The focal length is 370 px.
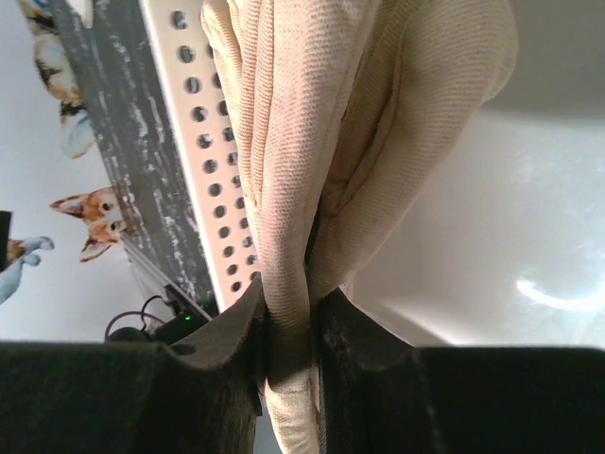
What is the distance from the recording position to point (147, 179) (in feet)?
1.708

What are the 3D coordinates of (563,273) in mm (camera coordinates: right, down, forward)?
(112, 18, 158)

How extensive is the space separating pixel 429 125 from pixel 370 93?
18mm

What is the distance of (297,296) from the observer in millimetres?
103

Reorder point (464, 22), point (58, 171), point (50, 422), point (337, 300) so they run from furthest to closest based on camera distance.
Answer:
1. point (58, 171)
2. point (337, 300)
3. point (464, 22)
4. point (50, 422)

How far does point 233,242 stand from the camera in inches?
9.60

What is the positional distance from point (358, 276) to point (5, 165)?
0.659m

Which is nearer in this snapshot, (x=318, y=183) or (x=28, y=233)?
(x=318, y=183)

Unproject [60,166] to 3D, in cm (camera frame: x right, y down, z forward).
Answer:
(-44.6, -11.8, 67.3)

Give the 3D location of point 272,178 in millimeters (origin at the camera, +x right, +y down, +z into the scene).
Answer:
(-7, -13, 89)

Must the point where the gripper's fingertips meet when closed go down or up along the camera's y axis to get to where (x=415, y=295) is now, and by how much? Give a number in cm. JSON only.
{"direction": "down", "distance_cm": 2.0}

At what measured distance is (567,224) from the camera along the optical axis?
149 mm

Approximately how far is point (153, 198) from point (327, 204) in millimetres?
489

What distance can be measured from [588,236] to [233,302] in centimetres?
20.6

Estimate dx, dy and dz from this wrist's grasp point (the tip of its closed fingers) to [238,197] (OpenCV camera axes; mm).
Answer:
(-38, -41, 84)

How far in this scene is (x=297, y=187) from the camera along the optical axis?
8.7cm

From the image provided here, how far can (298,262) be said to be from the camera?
0.325ft

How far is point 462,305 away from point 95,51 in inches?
20.29

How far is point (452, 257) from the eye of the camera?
197mm

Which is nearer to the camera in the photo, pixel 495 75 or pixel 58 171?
pixel 495 75

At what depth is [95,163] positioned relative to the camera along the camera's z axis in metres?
0.715

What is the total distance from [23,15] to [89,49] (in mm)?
197

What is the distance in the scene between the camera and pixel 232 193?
0.753 feet

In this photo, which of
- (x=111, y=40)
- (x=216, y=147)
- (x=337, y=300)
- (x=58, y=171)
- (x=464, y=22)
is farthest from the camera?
(x=58, y=171)

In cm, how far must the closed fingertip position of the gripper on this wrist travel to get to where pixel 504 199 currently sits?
9.8

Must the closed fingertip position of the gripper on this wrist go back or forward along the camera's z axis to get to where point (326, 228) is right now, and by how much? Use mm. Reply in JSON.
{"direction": "back", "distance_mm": 43}

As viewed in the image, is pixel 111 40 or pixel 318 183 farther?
pixel 111 40
